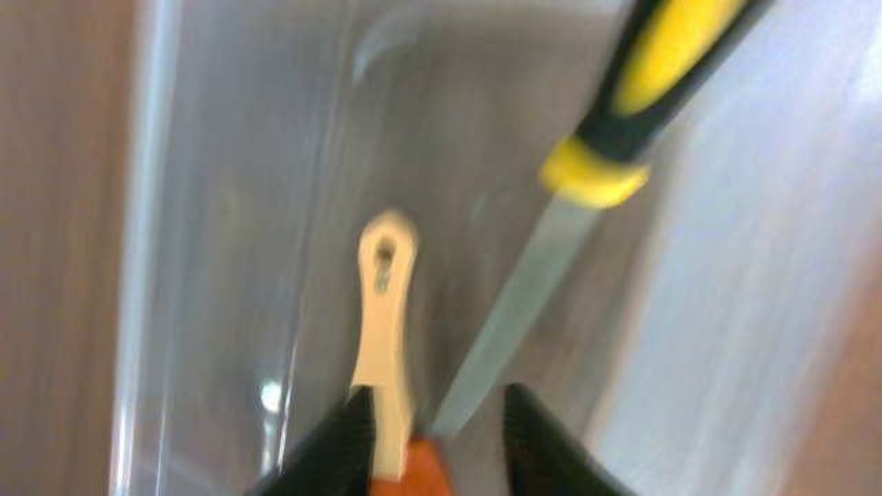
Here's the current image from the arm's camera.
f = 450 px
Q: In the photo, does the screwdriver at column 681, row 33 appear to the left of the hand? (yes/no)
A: no
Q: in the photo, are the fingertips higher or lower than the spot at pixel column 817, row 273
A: lower
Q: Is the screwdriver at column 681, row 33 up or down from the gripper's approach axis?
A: up
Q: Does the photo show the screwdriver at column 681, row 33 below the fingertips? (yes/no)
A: no
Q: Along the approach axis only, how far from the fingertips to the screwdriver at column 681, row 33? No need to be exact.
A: ~0.04 m
